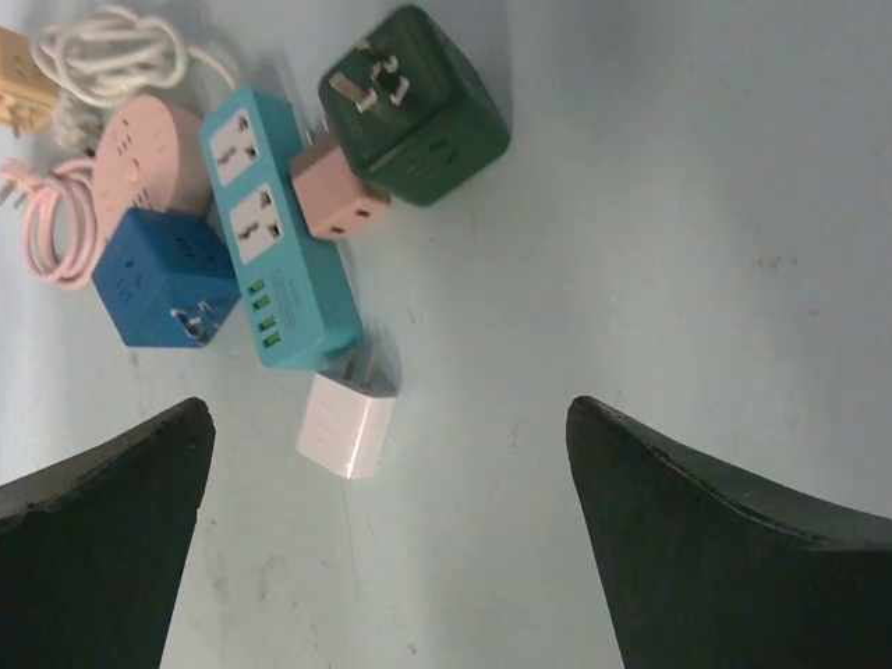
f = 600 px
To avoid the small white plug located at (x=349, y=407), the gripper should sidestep right.
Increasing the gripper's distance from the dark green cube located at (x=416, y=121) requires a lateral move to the left.
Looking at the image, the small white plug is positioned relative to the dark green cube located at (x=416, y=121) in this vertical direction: down.
